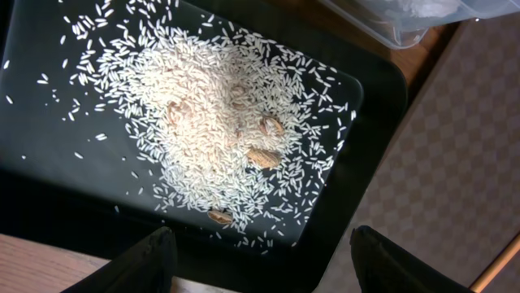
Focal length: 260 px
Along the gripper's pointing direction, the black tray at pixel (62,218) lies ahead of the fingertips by 2.8 in.
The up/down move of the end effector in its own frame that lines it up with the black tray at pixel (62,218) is 2.1 in down.
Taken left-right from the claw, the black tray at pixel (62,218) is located 5.5 in left.
